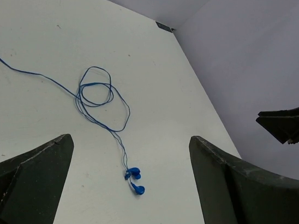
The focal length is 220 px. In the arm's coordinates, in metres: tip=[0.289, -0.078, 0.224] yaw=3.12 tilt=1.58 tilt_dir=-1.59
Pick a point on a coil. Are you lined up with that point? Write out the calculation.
Coil: at (79, 96)
Where the gripper would land if lowered vertically: (29, 207)
Offset right in the image ≈ 0.025 m
Offset up in the image ≈ 0.213 m
Image right, in the arm's axes = (cos(yaw), sin(yaw)) = (cos(3.12), sin(3.12)) = (-1.000, 0.022)
Image up, in the arm's axes = (-sin(yaw), cos(yaw)) = (-0.022, -1.000)
Move = offset right * image right + offset up * image up = 0.025 * (-1.000, 0.022) + 0.213 * (-0.022, -1.000) = (-0.030, -0.212) m
Target = tip + move = (0.289, -0.078) + (-0.030, -0.212) = (0.259, -0.290) m
Length of the move = sqrt((-0.030)^2 + (-0.212)^2) = 0.214 m
Lined up (within 0.02 m)? 0.214 >= 0.02, so no
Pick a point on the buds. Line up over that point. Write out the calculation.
Buds: at (140, 190)
Where the gripper would land if lowered vertically: (29, 207)
Offset right in the image ≈ 0.178 m
Offset up in the image ≈ 0.064 m
Image right, in the arm's axes = (cos(yaw), sin(yaw)) = (cos(3.12), sin(3.12)) = (-1.000, 0.022)
Image up, in the arm's axes = (-sin(yaw), cos(yaw)) = (-0.022, -1.000)
Move = offset right * image right + offset up * image up = 0.178 * (-1.000, 0.022) + 0.064 * (-0.022, -1.000) = (-0.179, -0.060) m
Target = tip + move = (0.289, -0.078) + (-0.179, -0.060) = (0.110, -0.138) m
Length of the move = sqrt((-0.179)^2 + (-0.060)^2) = 0.189 m
Lined up to begin with (within 0.02 m)? 0.189 >= 0.02, so no
